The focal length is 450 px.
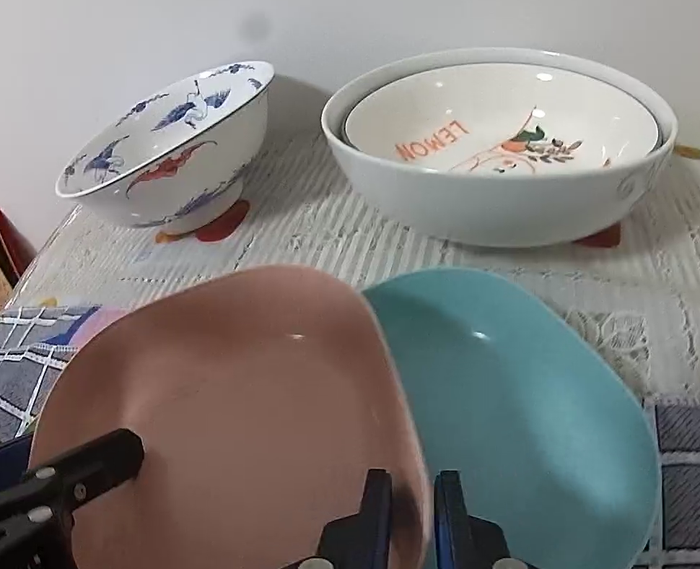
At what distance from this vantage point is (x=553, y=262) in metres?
0.209

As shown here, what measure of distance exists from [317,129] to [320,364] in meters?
0.276

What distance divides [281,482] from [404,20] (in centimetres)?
32.1

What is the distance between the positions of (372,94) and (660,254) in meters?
0.201

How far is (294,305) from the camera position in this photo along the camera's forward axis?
0.167m

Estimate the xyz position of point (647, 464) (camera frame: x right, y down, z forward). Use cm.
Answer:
(8.9, 5.1, 10.3)

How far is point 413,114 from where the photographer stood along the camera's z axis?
11.43 inches

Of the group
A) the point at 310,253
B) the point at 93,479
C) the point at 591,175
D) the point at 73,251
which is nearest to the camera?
the point at 93,479

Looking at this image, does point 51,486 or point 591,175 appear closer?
point 51,486

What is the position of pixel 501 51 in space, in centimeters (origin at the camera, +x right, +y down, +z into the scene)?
(10.2, -17.7, 28.4)

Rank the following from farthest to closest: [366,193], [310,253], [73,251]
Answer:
[73,251], [310,253], [366,193]

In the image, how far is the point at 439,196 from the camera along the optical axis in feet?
0.593

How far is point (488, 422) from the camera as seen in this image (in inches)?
6.19

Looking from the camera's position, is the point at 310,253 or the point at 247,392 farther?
the point at 310,253

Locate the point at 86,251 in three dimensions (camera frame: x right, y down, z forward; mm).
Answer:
(-239, -41, 353)

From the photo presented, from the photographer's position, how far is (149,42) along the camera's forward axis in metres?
0.353

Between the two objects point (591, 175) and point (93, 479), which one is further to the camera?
point (591, 175)

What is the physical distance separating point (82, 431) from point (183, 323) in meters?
0.063

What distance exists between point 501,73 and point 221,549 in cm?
32.4

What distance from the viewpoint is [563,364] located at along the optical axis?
14.3 cm

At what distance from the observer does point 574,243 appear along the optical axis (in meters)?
0.218

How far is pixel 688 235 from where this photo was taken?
207mm

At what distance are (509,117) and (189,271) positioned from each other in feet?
0.792
